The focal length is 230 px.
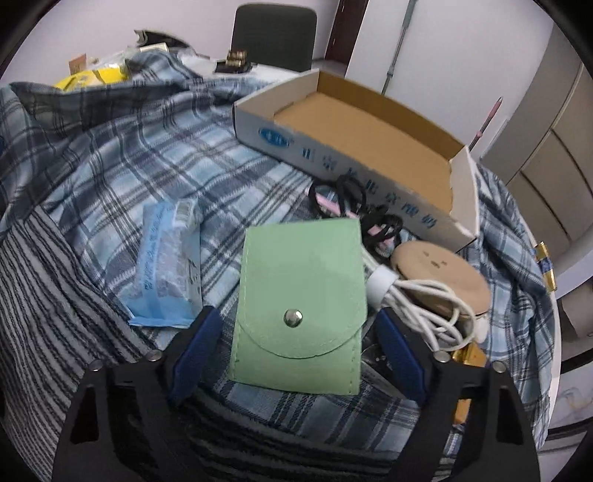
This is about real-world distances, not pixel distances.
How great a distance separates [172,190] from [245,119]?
9.0 centimetres

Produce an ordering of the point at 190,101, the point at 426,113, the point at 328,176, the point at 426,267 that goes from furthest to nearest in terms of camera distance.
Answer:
the point at 426,113
the point at 190,101
the point at 328,176
the point at 426,267

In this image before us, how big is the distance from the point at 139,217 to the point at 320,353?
159mm

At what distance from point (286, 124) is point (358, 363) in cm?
24.3

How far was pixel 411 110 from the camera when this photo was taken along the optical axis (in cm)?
24.1

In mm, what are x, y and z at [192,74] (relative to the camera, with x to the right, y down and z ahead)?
(-145, -245, 228)

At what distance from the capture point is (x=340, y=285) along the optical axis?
0.114m

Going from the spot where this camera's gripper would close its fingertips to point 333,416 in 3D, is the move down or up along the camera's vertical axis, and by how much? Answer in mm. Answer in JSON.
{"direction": "down", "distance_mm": 61}

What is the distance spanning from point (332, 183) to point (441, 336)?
0.469 feet

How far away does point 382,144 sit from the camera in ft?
0.799

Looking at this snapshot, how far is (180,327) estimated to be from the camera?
10.1 centimetres

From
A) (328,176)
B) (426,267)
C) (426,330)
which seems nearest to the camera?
(426,330)

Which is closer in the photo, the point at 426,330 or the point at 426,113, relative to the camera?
the point at 426,330

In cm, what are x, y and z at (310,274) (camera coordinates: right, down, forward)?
(0.8, 1.4, 12.0)

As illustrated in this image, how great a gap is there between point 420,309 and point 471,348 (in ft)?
0.214

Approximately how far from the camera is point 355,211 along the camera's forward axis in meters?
0.177

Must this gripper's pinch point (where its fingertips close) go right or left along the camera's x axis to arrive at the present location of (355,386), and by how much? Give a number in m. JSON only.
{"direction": "right", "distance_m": 0.028}

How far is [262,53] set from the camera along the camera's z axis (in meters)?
0.738

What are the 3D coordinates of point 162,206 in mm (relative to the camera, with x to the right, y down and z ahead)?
(-83, -26, 124)

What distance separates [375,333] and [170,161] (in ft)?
0.724

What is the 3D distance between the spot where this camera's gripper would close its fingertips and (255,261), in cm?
3.7

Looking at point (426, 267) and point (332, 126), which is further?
point (332, 126)

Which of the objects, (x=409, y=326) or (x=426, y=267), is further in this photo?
(x=426, y=267)

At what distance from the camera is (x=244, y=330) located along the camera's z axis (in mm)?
113

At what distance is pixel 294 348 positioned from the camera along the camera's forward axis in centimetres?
10.3

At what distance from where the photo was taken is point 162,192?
0.164 metres

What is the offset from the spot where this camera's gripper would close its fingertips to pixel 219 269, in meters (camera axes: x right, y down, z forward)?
(-0.049, -0.023, 0.008)
